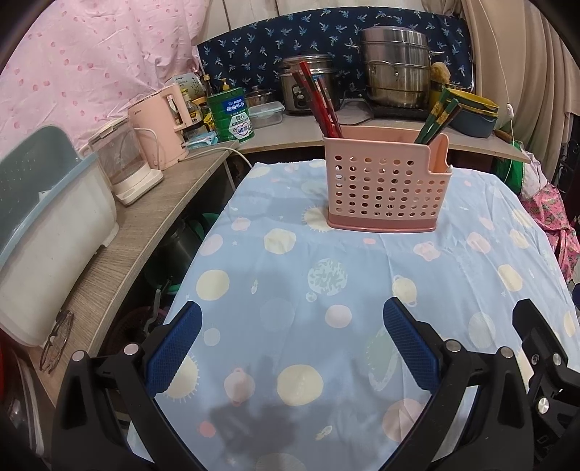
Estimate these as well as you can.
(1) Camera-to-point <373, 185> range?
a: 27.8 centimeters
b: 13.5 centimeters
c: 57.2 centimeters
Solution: a
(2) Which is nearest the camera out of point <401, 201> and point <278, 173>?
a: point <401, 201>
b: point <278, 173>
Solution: a
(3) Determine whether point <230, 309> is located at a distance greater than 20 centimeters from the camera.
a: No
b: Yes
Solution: b
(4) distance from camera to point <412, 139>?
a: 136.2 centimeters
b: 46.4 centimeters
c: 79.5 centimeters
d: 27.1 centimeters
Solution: d
